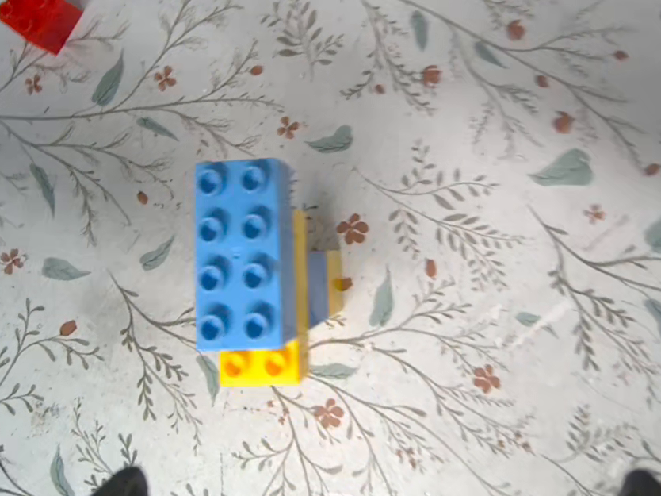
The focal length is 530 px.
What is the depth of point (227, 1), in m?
0.329
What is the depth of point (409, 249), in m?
0.301
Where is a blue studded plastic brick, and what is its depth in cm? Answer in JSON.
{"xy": [245, 221], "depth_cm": 19.2}
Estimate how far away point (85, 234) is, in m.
0.323
